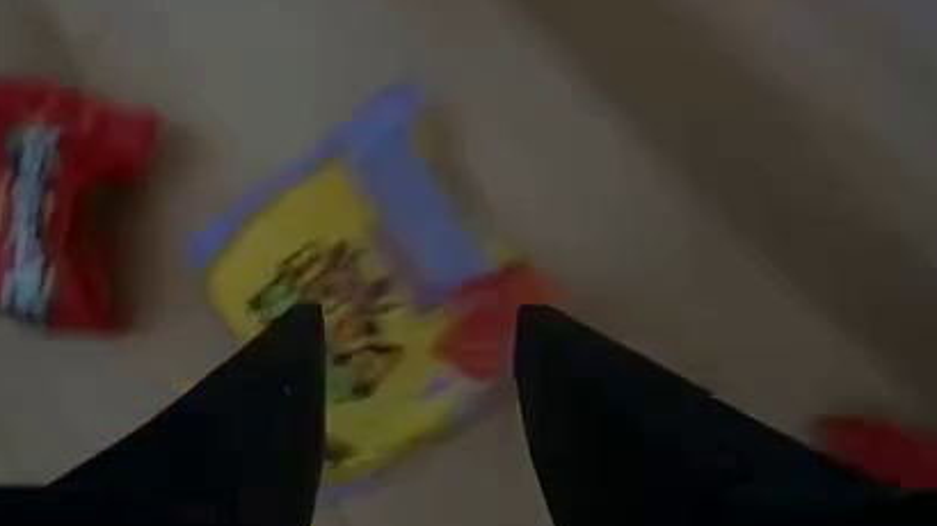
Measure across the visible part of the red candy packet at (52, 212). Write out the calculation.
Physical size: about 6.8 cm
Edges: (33, 323), (75, 89)
Apparent size = sqrt((75 - 33)^2 + (323 - 89)^2) = 238 px
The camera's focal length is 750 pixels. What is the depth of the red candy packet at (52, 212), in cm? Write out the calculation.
Distance = focal length * physical size / apparent size = 750 * 6.8 / 238 = 21.4 cm
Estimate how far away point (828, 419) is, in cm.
15.2
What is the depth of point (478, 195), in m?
0.18
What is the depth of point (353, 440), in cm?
18.1
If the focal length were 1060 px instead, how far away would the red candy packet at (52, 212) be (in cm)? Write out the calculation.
Distance = focal length * physical size / apparent size = 1060 * 6.8 / 238 = 30.3 cm
